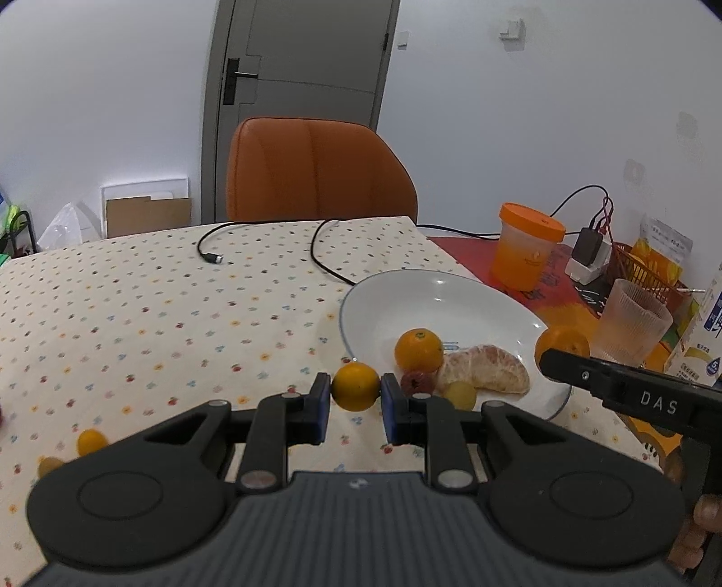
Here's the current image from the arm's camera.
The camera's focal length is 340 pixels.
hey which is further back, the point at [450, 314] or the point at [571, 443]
The point at [450, 314] is farther.
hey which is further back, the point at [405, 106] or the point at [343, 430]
The point at [405, 106] is farther.
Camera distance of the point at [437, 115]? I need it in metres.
I'd estimate 1.21 metres.
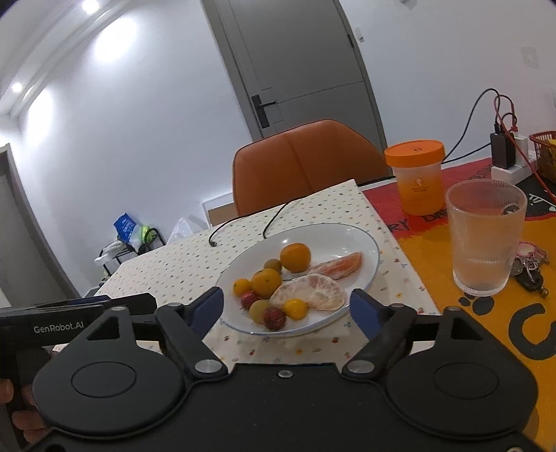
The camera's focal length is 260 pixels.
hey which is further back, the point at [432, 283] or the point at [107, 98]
The point at [107, 98] is farther.
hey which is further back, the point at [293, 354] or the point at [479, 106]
The point at [479, 106] is farther.
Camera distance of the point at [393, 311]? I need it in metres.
I'd estimate 0.09 metres.
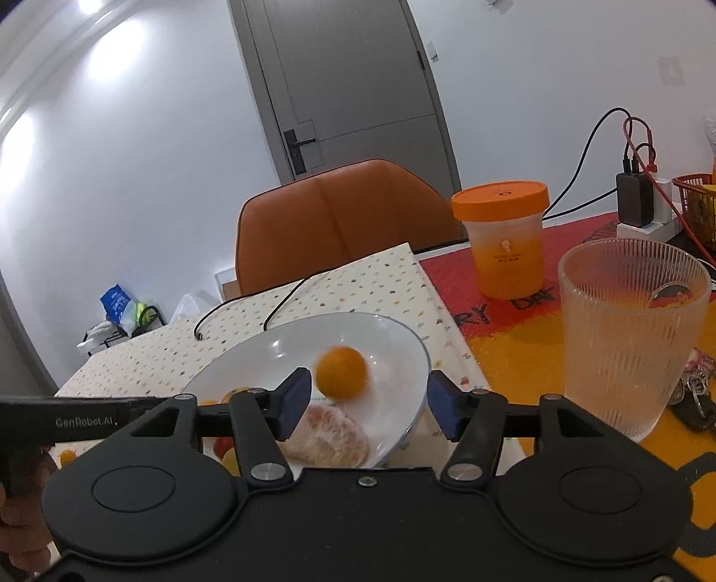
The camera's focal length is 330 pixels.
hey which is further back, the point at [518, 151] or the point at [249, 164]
The point at [249, 164] is farther.
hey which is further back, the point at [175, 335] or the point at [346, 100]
The point at [346, 100] is farther.
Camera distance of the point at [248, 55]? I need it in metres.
I'd estimate 1.30 metres.
